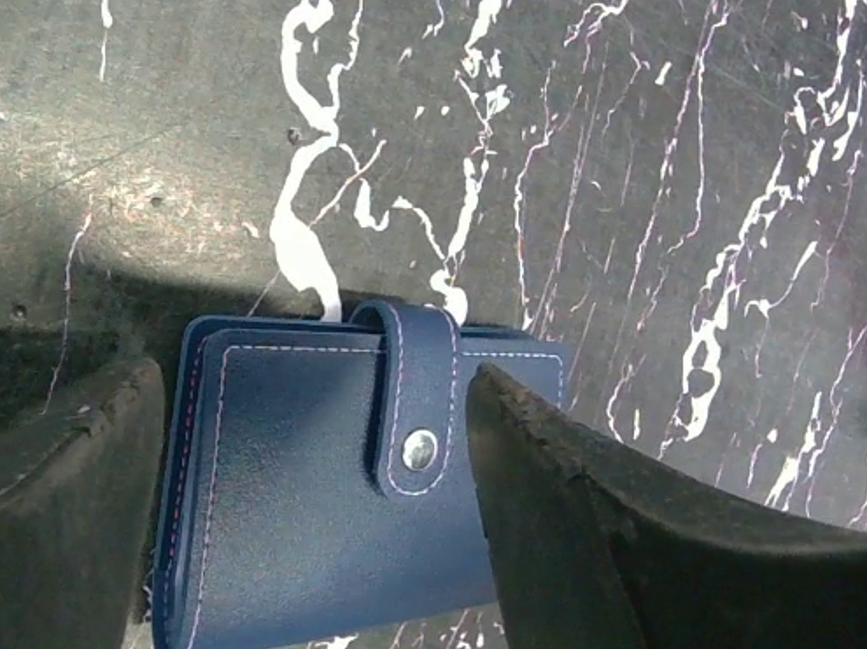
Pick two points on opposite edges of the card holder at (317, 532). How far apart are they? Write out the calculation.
Physical size ≈ 7.8 cm
Edge pixels: (342, 632), (378, 302)
Size in the image = √((378 - 342)² + (632 - 302)²) = 332 px
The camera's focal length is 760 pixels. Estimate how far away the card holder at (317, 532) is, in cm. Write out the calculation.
Depth = focal length × physical size / size in the image = 760 × 7.8 / 332 = 17.9 cm
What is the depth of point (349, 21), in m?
0.173
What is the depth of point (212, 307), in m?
0.167
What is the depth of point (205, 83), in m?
0.158
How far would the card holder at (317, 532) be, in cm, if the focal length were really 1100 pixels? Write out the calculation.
Depth = focal length × physical size / size in the image = 1100 × 7.8 / 332 = 25.8 cm
